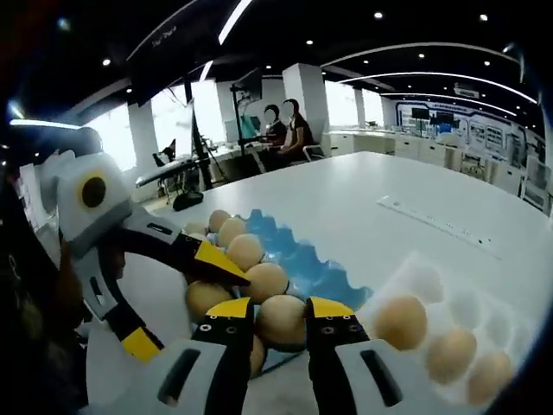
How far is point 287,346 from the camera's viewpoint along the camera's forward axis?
10.0cm

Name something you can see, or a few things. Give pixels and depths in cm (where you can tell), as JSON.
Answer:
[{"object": "blue egg tray", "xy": [315, 270], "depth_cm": 17.7}, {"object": "white tray", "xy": [432, 278]}]

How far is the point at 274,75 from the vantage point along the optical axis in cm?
390.2

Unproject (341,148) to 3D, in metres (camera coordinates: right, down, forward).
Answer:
(1.109, -1.162, 2.967)

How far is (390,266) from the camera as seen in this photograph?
0.609 feet

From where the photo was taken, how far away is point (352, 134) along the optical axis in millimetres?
2601

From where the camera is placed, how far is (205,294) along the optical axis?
0.13 m

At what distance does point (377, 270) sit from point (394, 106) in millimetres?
8068

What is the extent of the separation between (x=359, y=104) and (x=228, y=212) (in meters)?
6.71

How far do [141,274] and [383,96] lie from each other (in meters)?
7.83

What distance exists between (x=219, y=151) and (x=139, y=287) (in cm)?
240.0

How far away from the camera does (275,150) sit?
212.4cm

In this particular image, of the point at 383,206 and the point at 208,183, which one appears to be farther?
the point at 208,183

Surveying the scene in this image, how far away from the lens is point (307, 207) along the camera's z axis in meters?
0.36

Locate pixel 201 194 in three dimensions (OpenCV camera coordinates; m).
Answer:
(-0.229, -0.055, 0.503)

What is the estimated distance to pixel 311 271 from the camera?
7.01 inches

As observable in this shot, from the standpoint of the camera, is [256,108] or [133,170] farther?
[256,108]

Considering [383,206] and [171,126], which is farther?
[171,126]
